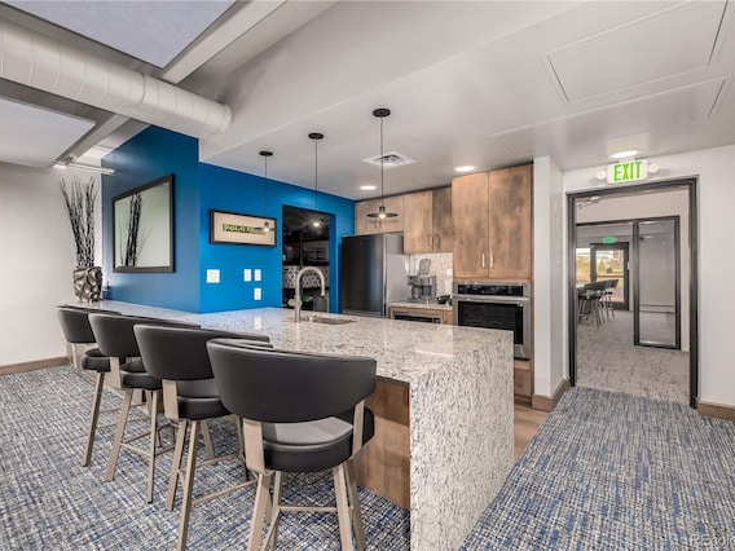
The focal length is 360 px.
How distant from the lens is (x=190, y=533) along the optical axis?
5.50 ft

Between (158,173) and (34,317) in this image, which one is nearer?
(158,173)

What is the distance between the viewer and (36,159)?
12.8 feet

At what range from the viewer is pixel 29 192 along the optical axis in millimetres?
4470

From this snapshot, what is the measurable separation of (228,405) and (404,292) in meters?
3.75

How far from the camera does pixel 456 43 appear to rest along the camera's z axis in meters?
1.70

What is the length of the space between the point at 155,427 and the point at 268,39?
259cm

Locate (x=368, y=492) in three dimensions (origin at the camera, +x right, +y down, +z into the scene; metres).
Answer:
(0.00, 1.21, 2.01)

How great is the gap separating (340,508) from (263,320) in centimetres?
171

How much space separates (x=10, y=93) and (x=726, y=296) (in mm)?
6618

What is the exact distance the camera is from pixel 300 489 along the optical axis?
2.01 meters

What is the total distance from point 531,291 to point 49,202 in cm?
594

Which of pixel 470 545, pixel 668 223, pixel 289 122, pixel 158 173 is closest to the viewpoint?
pixel 470 545

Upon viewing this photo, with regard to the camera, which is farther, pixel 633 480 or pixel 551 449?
pixel 551 449

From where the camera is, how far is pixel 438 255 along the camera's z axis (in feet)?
16.1

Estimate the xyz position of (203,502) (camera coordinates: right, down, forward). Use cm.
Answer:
(-77, 107, 168)

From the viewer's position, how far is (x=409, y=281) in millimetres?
4881

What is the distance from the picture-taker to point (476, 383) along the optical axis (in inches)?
67.8

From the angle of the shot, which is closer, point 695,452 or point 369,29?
point 369,29

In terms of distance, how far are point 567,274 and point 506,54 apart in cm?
287

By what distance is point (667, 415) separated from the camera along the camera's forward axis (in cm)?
310

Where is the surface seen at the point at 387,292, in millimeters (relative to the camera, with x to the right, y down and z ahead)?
(244, 219, 4487)

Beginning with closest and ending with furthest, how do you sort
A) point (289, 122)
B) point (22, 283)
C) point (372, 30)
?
point (372, 30)
point (289, 122)
point (22, 283)
